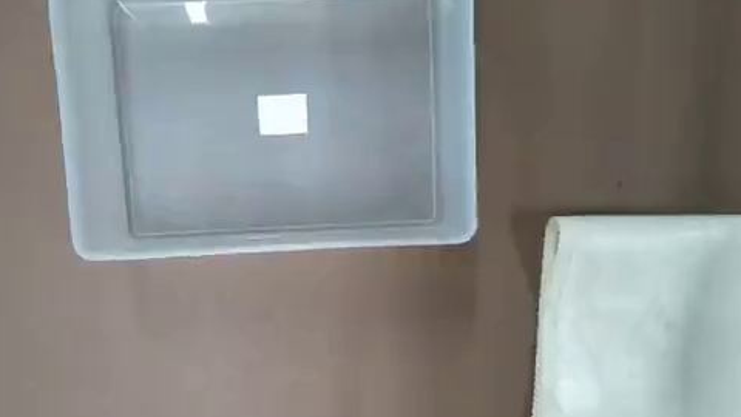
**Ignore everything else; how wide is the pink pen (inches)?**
I can't see the pink pen here.

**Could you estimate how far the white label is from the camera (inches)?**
Maybe 22 inches.

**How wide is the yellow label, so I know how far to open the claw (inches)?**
No yellow label in view, so I can't say.

